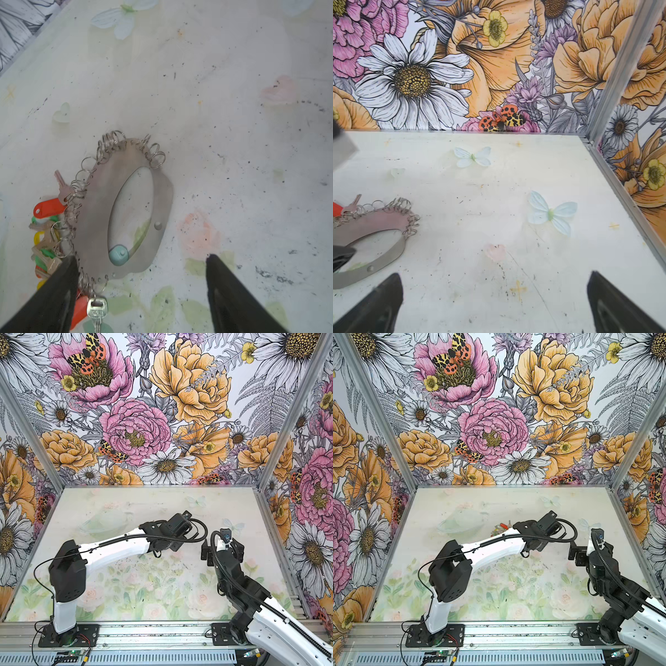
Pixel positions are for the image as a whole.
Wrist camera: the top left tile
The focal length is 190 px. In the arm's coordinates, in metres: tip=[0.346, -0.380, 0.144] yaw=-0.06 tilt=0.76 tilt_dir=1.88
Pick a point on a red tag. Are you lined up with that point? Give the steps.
Red tag: pixel (81, 313)
Spot straight below the gripper: (177, 233)
Error right in the picture: about -0.124 m
Error up in the picture: about -0.093 m
Picture right, in the arm's axes = (cos(yaw), sin(yaw)) = (cos(-0.06), sin(-0.06)) = (0.998, -0.060)
Picture up, in the arm's axes = (-sin(yaw), cos(yaw)) = (0.060, 0.998)
Move = error right * picture right + error up * picture up = -0.124 * (0.998, -0.060) + (-0.093) * (0.060, 0.998) = (-0.129, -0.085) m
Goal = tip + move = (0.346, -0.380) + (-0.129, -0.085) = (0.217, -0.465) m
Distance to move = sqrt((-0.129)^2 + (-0.085)^2) = 0.154 m
Lined up (within 0.02 m)? 0.154 >= 0.02, so no
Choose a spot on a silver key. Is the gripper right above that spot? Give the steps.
Silver key: pixel (97, 308)
Spot straight below the gripper: (177, 233)
Error right in the picture: about -0.101 m
Error up in the picture: about -0.085 m
Picture right, in the arm's axes = (cos(yaw), sin(yaw)) = (cos(-0.06), sin(-0.06)) = (0.998, -0.060)
Picture up, in the arm's axes = (-sin(yaw), cos(yaw)) = (0.060, 0.998)
Move = error right * picture right + error up * picture up = -0.101 * (0.998, -0.060) + (-0.085) * (0.060, 0.998) = (-0.106, -0.079) m
Goal = tip + move = (0.346, -0.380) + (-0.106, -0.079) = (0.240, -0.459) m
Distance to move = sqrt((-0.106)^2 + (-0.079)^2) = 0.132 m
Lined up (within 0.02 m)? 0.132 >= 0.02, so no
